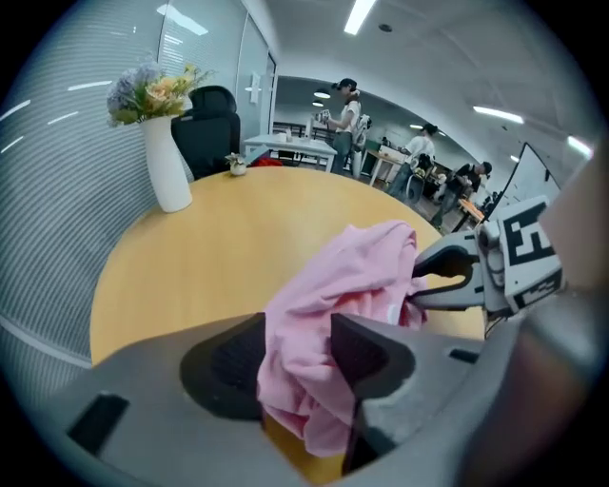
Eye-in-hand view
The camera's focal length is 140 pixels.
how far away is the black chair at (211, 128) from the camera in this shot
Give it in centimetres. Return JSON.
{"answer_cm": 51.1}
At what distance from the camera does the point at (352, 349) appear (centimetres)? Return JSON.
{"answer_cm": 6.9}
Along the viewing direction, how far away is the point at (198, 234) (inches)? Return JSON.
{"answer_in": 10.1}
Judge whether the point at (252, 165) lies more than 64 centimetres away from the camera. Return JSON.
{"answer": true}
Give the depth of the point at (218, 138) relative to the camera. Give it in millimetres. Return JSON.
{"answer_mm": 550}
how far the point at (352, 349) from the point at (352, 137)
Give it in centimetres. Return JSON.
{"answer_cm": 197.0}
